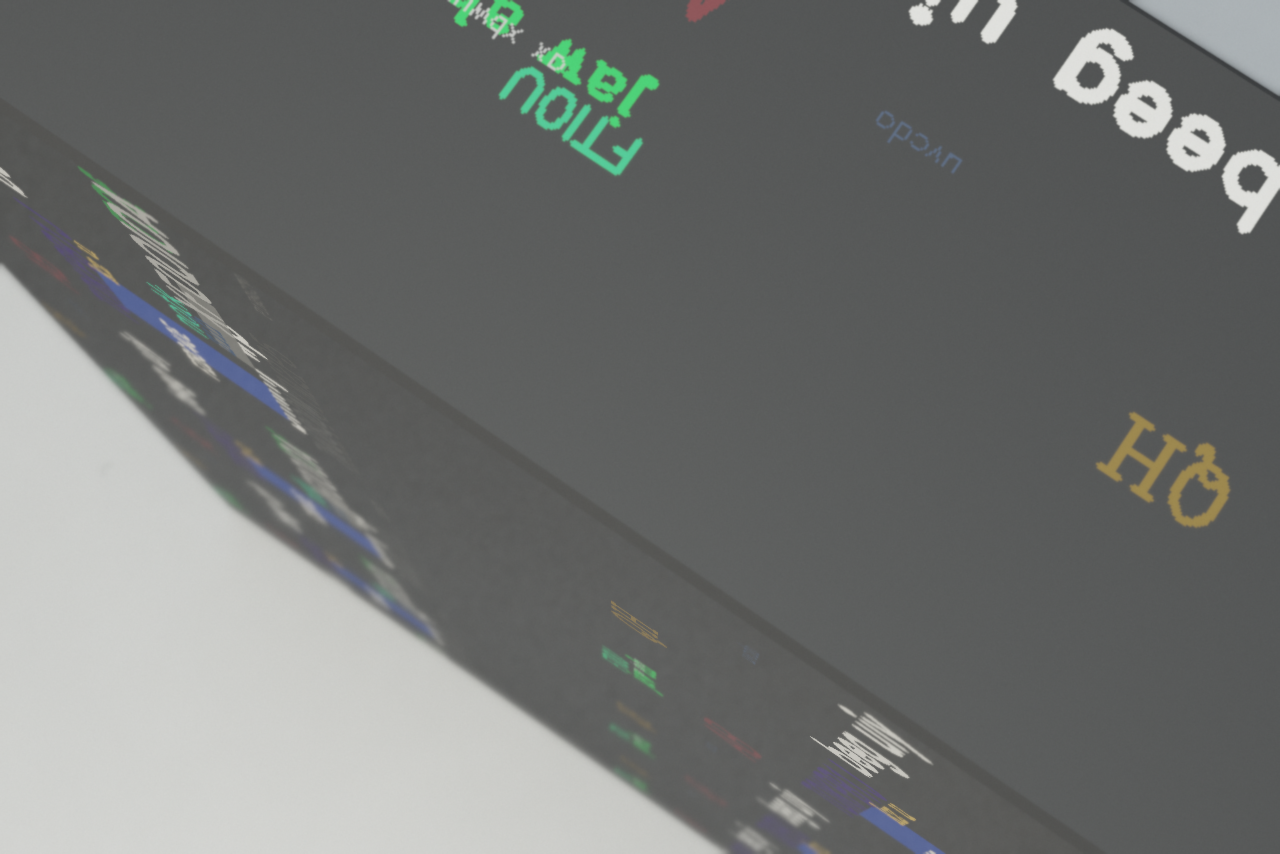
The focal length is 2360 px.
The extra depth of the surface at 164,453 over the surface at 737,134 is twenty-nine centimetres.
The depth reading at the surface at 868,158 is seventeen centimetres.
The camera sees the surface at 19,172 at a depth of twenty centimetres.
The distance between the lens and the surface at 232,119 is seventeen centimetres.
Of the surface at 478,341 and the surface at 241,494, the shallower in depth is the surface at 478,341.
